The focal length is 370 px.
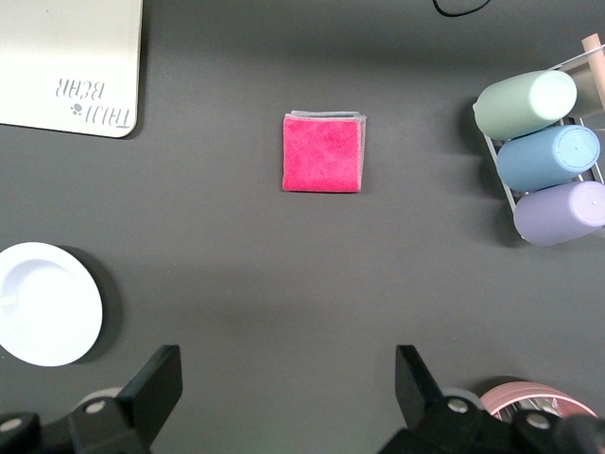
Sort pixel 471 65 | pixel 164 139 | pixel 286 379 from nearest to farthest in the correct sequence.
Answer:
pixel 471 65 < pixel 164 139 < pixel 286 379

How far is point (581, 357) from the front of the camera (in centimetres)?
58.0

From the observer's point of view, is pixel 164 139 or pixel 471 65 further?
pixel 164 139

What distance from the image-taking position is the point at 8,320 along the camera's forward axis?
2.112 ft

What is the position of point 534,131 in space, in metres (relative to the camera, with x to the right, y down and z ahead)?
(0.275, -0.116, 0.435)

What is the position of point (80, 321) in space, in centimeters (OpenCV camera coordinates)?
(-39.4, 16.2, 63.5)

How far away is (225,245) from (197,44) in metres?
0.320

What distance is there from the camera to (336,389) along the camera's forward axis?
625 millimetres

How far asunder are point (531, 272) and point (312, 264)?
34.5cm

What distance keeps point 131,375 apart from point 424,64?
0.721m

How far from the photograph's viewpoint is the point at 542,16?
1.697 ft

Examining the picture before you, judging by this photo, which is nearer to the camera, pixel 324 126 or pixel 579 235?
pixel 579 235

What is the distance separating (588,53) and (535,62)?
6.54 inches

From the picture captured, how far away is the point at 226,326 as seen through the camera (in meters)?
0.628

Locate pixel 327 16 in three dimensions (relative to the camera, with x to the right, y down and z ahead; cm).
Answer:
(3.3, -31.7, 54.4)

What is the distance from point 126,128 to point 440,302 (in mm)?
584

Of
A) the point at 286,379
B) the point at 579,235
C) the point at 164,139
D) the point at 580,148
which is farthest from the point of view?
the point at 286,379

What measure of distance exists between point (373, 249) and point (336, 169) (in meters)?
0.140

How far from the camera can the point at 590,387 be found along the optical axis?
0.586m

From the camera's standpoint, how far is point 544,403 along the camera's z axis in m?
0.554

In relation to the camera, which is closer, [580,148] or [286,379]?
[580,148]

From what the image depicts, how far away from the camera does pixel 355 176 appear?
556 millimetres

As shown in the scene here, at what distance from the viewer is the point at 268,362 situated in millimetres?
630
